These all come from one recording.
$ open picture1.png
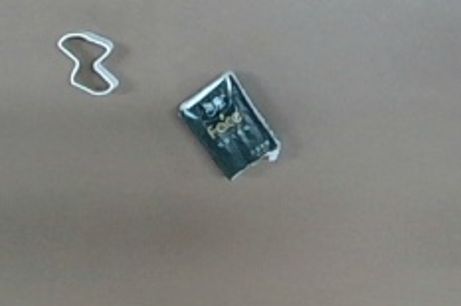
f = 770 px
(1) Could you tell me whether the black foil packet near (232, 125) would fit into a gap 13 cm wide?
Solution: yes
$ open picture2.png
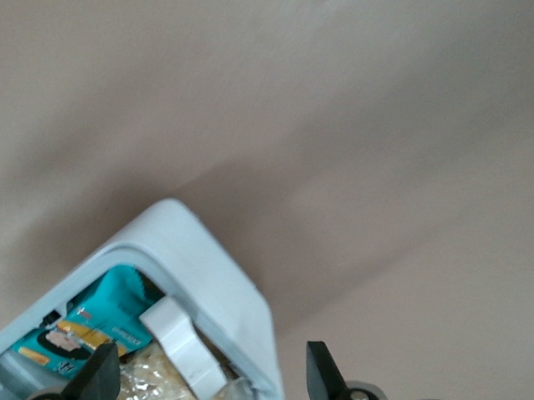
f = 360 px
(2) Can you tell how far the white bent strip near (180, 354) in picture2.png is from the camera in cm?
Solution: 18
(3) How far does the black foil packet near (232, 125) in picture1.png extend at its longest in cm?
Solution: 8
